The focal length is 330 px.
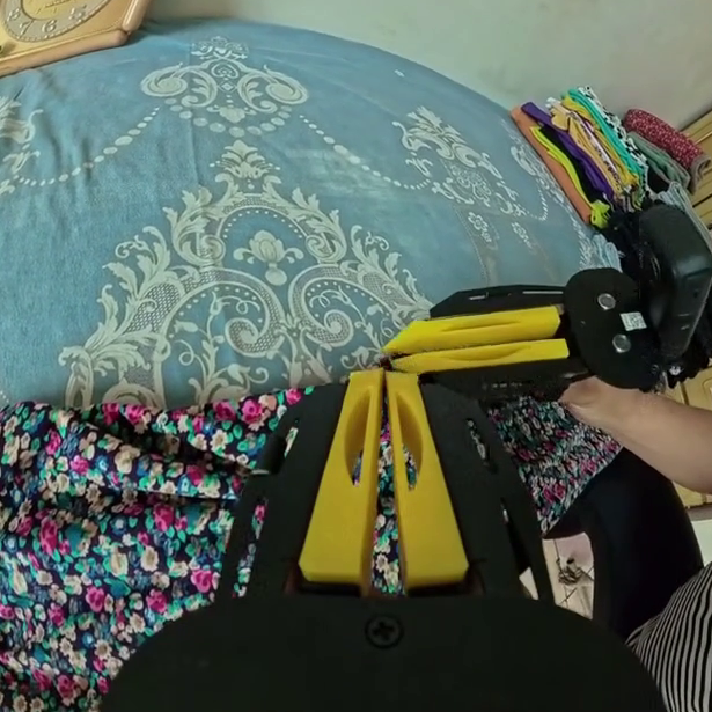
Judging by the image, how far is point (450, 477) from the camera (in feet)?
0.253

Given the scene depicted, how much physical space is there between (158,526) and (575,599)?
60.03 inches

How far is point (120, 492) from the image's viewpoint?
0.563 feet

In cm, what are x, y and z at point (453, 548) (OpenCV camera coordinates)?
(2.1, 4.2, 6.1)

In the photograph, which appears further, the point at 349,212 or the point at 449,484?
the point at 349,212

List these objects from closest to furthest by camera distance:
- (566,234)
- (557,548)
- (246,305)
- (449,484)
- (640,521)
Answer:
(449,484)
(246,305)
(640,521)
(566,234)
(557,548)

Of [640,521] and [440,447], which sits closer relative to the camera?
[440,447]

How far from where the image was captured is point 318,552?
63 mm

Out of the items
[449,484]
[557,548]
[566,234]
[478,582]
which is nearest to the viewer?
[478,582]

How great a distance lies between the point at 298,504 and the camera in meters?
0.073

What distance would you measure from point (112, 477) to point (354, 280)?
262 millimetres

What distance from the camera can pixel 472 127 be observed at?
0.599 meters

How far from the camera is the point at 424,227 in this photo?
39.3cm

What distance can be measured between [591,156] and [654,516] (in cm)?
82.4

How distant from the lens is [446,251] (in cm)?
39.4

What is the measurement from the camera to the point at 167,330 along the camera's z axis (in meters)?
0.234

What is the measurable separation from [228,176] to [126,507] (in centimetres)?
31.6

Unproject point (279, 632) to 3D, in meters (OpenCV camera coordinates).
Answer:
(-0.015, 0.047, 0.043)

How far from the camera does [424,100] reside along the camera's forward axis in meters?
0.553

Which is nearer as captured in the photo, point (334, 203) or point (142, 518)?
point (142, 518)

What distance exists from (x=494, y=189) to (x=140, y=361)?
595 mm

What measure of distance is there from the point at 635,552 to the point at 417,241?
0.551 metres

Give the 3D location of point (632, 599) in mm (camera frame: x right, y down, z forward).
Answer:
(401, 349, 279)
